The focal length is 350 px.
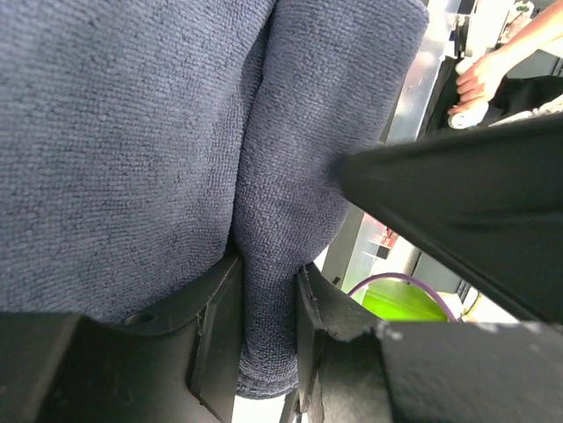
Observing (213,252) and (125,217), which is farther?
(213,252)

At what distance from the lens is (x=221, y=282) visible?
102mm

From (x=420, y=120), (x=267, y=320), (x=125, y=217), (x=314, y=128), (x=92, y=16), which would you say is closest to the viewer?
(x=92, y=16)

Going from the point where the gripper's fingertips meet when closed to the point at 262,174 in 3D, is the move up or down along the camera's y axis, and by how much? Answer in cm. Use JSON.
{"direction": "up", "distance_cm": 3.0}

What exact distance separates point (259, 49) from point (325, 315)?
82mm

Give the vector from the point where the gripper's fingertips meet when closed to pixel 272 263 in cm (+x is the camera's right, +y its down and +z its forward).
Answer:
(0.2, -0.1, -3.1)

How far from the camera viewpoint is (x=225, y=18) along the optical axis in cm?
8.9

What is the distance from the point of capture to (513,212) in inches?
3.44

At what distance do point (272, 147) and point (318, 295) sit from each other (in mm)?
47

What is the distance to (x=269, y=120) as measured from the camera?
107mm

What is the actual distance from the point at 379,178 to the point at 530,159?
3.7 cm

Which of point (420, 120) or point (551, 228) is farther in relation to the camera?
point (420, 120)

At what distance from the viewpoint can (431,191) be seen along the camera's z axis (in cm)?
9.6

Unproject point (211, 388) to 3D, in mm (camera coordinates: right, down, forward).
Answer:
(-15, 39, 78)

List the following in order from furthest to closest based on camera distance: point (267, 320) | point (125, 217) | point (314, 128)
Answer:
1. point (267, 320)
2. point (314, 128)
3. point (125, 217)

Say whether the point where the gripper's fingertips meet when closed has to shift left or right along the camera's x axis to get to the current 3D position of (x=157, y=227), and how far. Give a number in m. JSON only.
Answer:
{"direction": "left", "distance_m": 0.029}

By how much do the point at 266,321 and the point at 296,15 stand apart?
99 millimetres

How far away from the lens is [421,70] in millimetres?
499

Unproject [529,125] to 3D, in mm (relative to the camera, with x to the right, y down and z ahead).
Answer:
(61, -22, 84)

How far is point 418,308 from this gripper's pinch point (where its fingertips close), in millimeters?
1117

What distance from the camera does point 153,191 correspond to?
0.291 ft

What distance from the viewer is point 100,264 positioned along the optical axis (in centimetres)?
8.3

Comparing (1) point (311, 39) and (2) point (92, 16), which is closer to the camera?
(2) point (92, 16)

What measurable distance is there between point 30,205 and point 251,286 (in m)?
0.075

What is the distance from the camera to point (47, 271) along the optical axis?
0.071 m

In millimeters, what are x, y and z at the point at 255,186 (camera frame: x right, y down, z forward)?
(-8, -9, 113)
